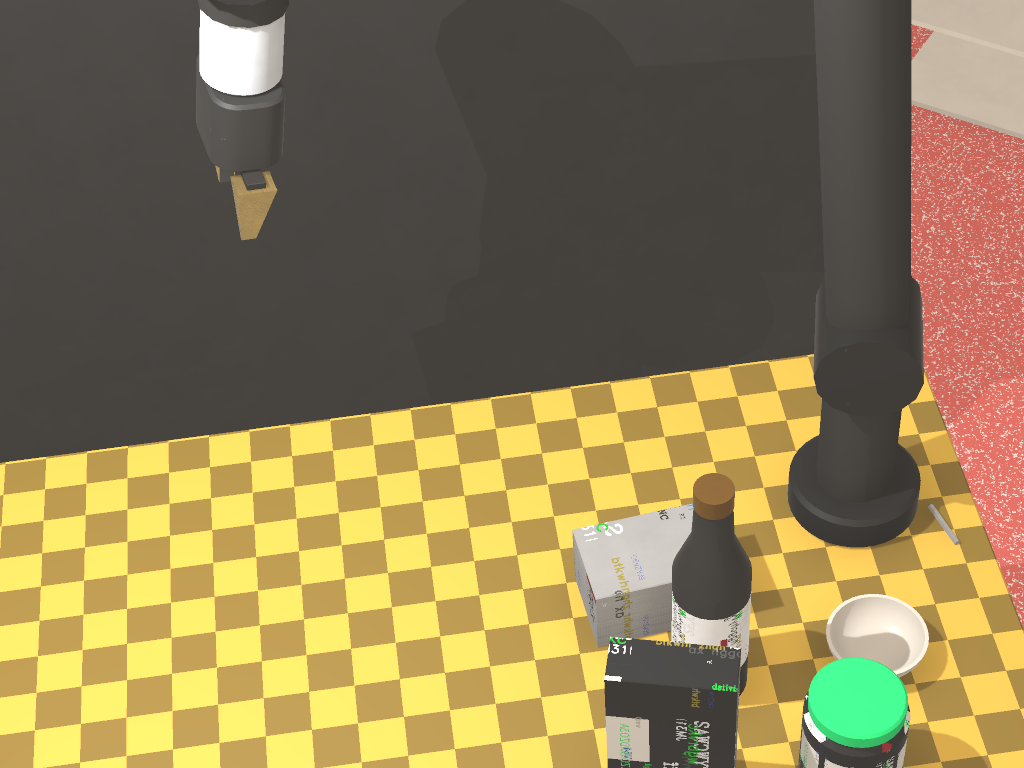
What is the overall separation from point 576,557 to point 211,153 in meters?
0.446

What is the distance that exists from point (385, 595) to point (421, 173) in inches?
19.45

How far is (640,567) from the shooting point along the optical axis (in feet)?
5.261

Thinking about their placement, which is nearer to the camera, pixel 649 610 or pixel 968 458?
pixel 649 610

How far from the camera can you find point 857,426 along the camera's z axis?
1.609 m

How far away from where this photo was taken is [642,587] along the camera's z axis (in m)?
1.590

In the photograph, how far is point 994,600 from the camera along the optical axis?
1641 mm

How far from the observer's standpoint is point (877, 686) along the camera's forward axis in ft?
4.811

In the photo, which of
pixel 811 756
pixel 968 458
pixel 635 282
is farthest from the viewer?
pixel 968 458

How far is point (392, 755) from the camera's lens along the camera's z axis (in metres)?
1.571

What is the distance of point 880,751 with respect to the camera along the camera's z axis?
4.758 feet

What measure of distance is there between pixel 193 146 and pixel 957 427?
1.167 m

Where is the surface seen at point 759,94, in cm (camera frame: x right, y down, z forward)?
(24.3, -28.5, 197.3)

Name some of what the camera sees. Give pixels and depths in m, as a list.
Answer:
- bowl (878, 632): 1.621 m
- jar (854, 717): 1.449 m

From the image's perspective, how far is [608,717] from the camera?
4.770 feet

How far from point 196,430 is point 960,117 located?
140.9 centimetres

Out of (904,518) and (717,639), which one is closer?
(717,639)

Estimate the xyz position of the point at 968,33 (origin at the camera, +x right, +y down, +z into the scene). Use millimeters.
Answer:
(671, -516, 2952)
